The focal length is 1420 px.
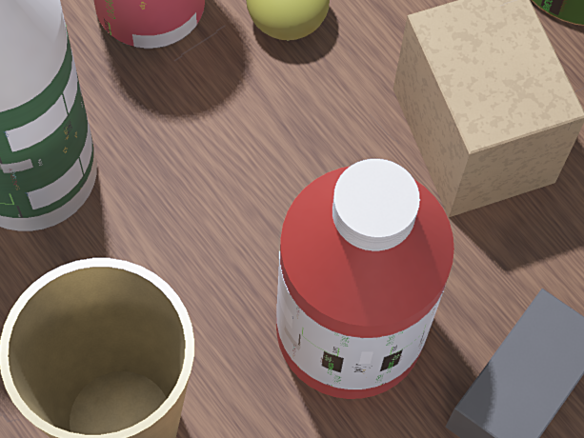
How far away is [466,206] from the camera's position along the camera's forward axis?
643mm

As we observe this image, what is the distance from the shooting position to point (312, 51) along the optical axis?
26.81 inches

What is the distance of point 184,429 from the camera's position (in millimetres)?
607

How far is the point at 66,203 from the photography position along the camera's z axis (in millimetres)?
630

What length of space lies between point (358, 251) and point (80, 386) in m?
0.162

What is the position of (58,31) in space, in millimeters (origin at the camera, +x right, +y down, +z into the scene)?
(-87, -70, 528)

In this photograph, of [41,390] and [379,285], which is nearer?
[379,285]

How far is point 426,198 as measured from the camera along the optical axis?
0.534 metres

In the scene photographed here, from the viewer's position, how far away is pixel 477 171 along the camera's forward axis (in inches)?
23.94

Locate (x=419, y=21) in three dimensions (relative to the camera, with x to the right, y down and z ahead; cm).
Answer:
(5.5, -8.5, 61.0)

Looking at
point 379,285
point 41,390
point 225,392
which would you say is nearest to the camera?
point 379,285

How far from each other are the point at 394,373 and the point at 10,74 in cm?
20.3

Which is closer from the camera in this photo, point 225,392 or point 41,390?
point 41,390

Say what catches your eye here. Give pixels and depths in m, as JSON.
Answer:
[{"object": "block", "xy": [528, 378], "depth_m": 0.588}, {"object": "cup", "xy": [99, 357], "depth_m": 0.595}, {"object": "bottle", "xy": [360, 278], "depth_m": 0.513}, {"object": "box", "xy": [486, 98], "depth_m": 0.596}]

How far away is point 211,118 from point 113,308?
140 mm

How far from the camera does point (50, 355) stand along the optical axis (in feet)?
1.843

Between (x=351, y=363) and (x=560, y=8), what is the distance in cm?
22.1

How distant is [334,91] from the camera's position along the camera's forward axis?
67.3cm
